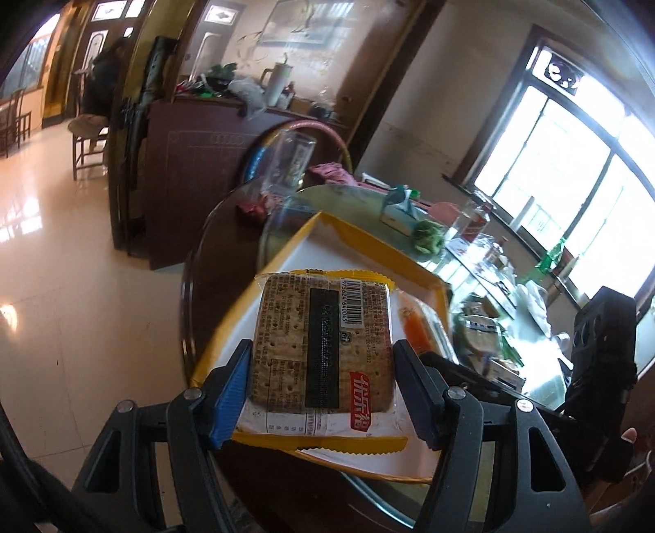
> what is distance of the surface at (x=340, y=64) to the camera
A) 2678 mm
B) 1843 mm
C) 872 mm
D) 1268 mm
D) 1268 mm
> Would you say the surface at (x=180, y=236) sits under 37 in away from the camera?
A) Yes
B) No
B) No
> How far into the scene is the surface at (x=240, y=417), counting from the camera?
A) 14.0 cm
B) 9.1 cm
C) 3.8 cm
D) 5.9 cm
B) 9.1 cm
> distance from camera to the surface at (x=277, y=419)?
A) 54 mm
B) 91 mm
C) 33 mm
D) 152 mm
B) 91 mm
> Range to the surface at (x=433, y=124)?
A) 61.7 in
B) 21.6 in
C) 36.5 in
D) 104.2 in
A) 61.7 in
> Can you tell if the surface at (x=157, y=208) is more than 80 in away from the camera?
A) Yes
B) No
B) No
